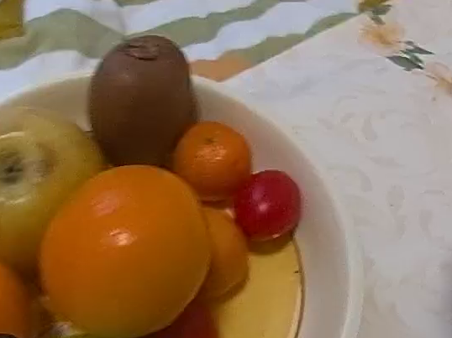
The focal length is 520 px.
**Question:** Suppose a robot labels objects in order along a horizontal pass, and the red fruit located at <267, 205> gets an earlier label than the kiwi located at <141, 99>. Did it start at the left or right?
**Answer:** right

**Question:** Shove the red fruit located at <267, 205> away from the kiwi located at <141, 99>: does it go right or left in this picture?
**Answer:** right

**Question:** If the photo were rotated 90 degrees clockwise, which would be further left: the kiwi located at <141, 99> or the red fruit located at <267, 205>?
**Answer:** the red fruit

